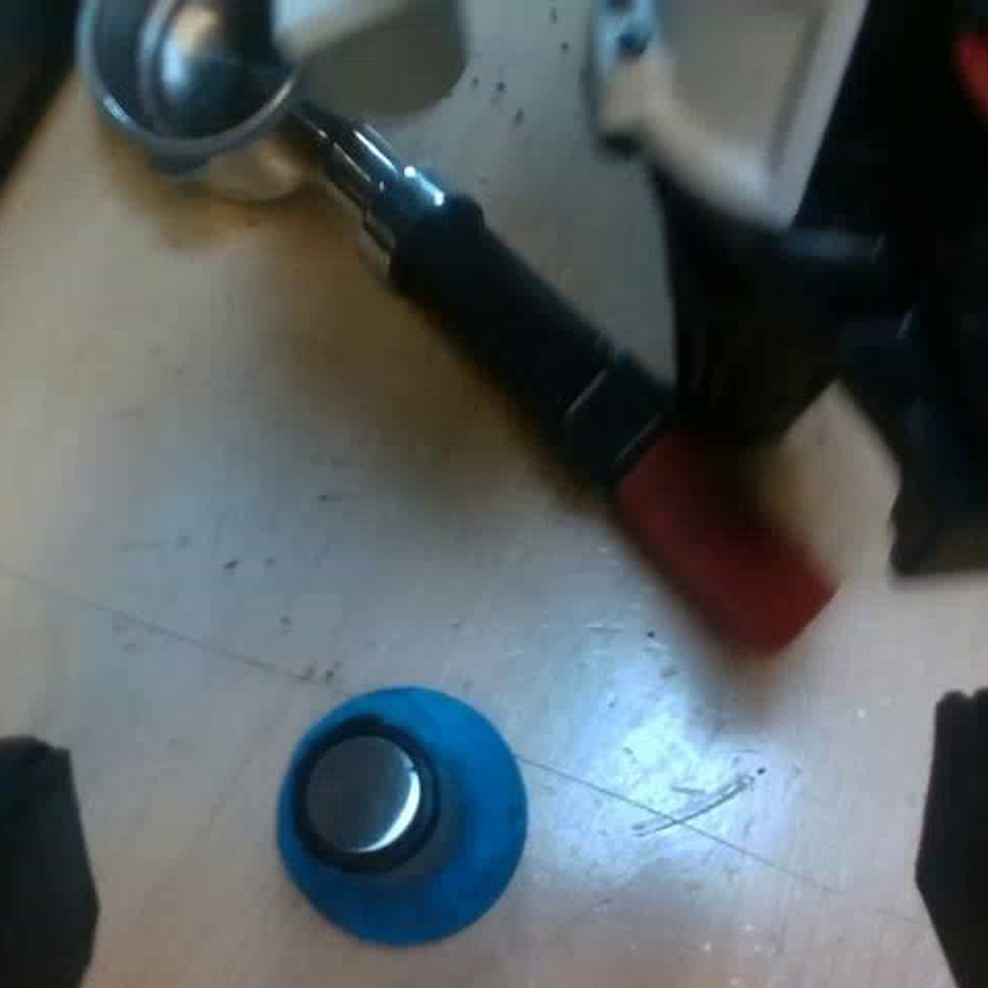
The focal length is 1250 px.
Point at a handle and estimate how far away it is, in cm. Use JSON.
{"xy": [595, 401], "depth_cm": 26.2}
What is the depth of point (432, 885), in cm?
24.3
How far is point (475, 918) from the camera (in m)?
0.246
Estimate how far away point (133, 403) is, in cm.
28.2
